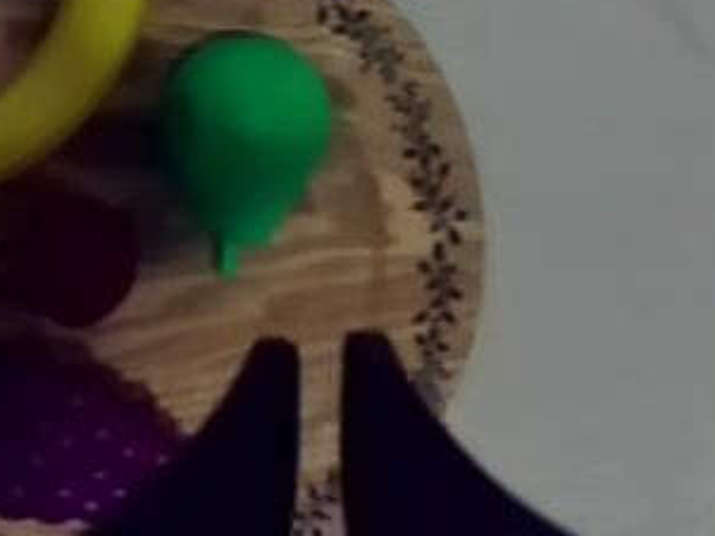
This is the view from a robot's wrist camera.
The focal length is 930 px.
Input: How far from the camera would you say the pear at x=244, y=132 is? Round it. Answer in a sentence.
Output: From where the picture was taken, the pear at x=244, y=132 is about 13 in away.
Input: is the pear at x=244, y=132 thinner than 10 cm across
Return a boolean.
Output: true
